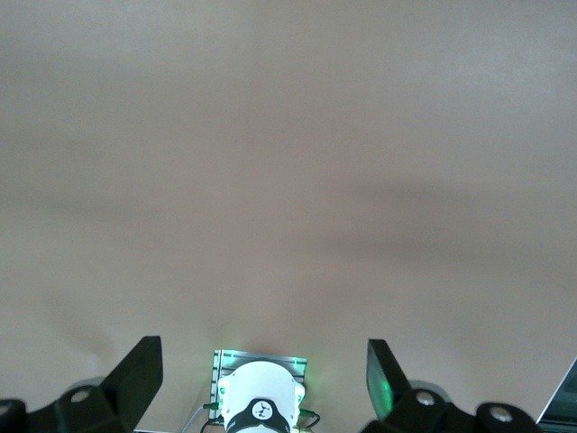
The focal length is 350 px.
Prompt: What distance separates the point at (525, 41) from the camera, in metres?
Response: It's roughly 0.515 metres from the lens.

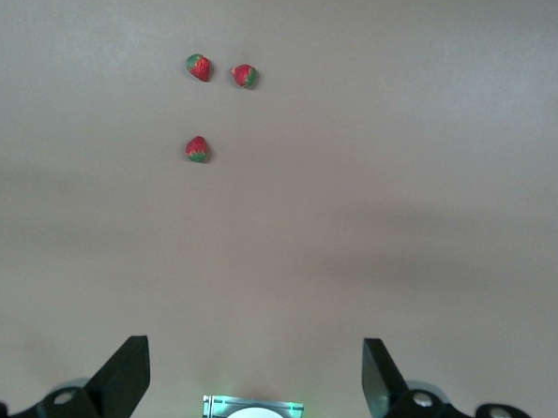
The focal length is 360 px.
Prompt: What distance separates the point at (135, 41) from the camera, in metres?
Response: It's roughly 0.530 metres from the lens.

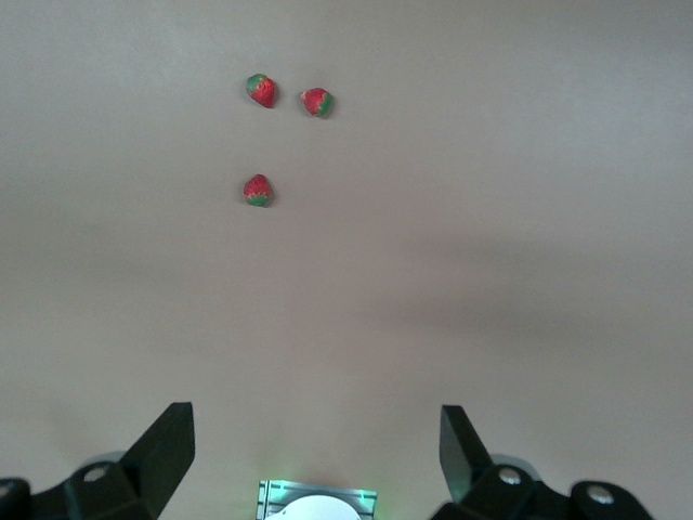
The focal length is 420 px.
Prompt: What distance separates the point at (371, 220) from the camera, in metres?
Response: It's roughly 0.552 metres from the lens.

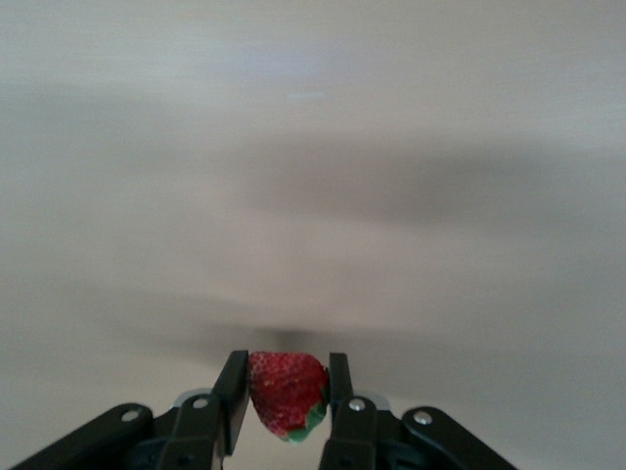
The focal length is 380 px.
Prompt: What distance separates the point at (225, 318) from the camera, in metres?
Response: It's roughly 0.174 metres from the lens.

